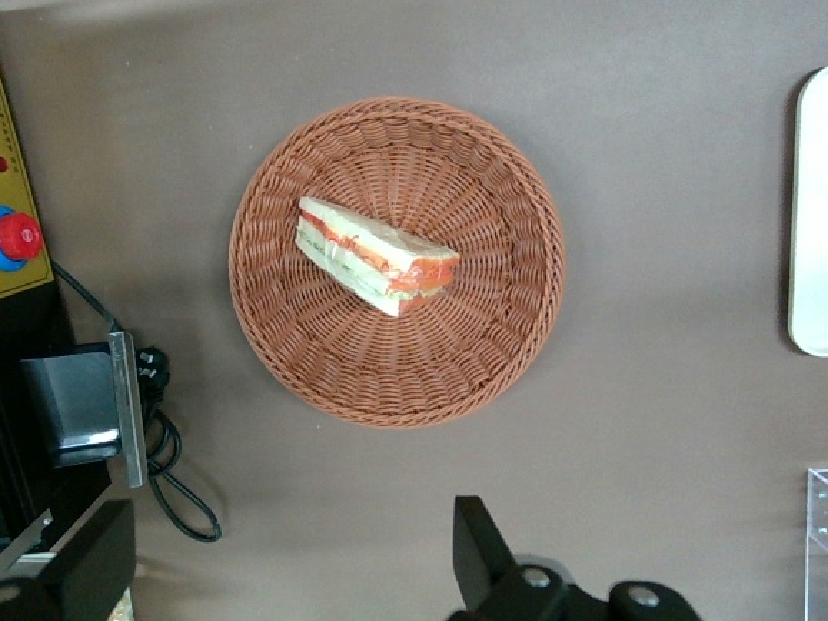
Which is further off, the reddish-brown wicker basket at column 491, row 349 or the sandwich at column 373, row 253?
the reddish-brown wicker basket
I'd like to know the width of the reddish-brown wicker basket at column 491, row 349.
11.4 in
From the reddish-brown wicker basket at column 491, row 349, how far is the sandwich at column 373, row 253?
6.6 in
